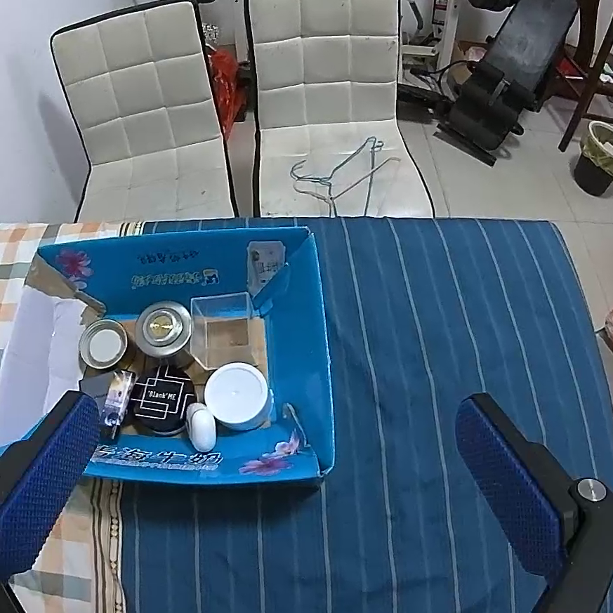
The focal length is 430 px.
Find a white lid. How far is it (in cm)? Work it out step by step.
Location: (234, 389)
Edges: (220, 368), (255, 421)
Size in the image = √((255 - 220)² + (421 - 368)²) = 64 px
True size ≈ 6.3 cm
Distance from the camera = focal length · true size / size in the image = 430 · 6.3 / 64 = 42.3 cm
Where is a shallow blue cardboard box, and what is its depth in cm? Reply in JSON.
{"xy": [129, 272], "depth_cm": 46.1}
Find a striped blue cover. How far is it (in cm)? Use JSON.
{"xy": [383, 579], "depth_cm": 34.0}
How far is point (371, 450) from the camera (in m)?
0.420
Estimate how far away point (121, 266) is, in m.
0.456
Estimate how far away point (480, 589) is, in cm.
31.8
